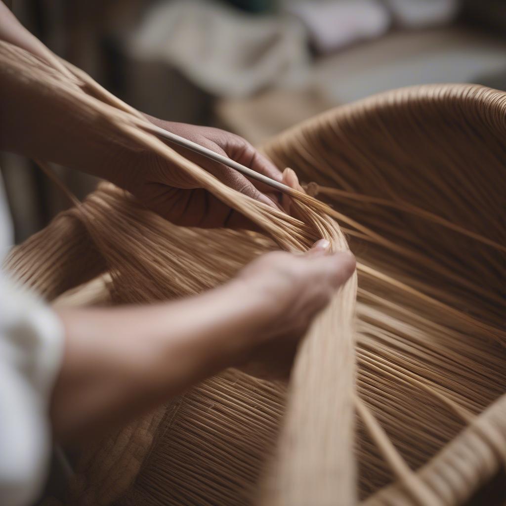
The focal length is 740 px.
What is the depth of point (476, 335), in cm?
71.2
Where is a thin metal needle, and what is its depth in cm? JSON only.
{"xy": [216, 156], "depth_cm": 64.5}
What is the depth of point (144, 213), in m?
0.734
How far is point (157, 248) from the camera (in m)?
0.707
